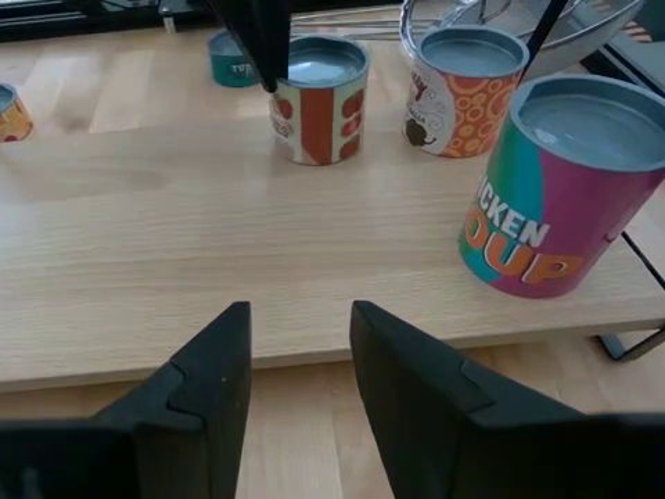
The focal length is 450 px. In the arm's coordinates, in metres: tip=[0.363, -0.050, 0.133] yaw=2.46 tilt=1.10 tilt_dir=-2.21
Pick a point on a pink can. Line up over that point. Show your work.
Pink can: pixel (564, 180)
Going straight down, the gripper lands at: (311, 463)
Gap right in the image ≈ 0.103 m
Gap up in the image ≈ 0.079 m
Image right, in the arm's axes = (cos(yaw), sin(yaw)) = (cos(2.46), sin(2.46)) = (-0.777, 0.630)
Image up, in the arm's axes = (-sin(yaw), cos(yaw)) = (-0.630, -0.777)
Move = gap right * image right + gap up * image up = 0.103 * (-0.777, 0.630) + 0.079 * (-0.630, -0.777) = (-0.130, 0.004) m
Target = tip + move = (0.363, -0.050) + (-0.130, 0.004) = (0.233, -0.046) m
Length of the move = sqrt((-0.130)^2 + 0.004^2) = 0.130 m
Already lined up (within 0.02 m)? 0.130 >= 0.02, so no
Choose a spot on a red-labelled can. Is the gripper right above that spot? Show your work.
Red-labelled can: pixel (322, 100)
Going straight down, the gripper lands at: (311, 463)
Gap right in the image ≈ 0.017 m
Gap up in the image ≈ 0.182 m
Image right, in the arm's axes = (cos(yaw), sin(yaw)) = (cos(2.46), sin(2.46)) = (-0.777, 0.630)
Image up, in the arm's axes = (-sin(yaw), cos(yaw)) = (-0.630, -0.777)
Move = gap right * image right + gap up * image up = 0.017 * (-0.777, 0.630) + 0.182 * (-0.630, -0.777) = (-0.128, -0.131) m
Target = tip + move = (0.363, -0.050) + (-0.128, -0.131) = (0.235, -0.181) m
Length of the move = sqrt((-0.128)^2 + (-0.131)^2) = 0.183 m
Lined up (within 0.02 m)? 0.183 >= 0.02, so no
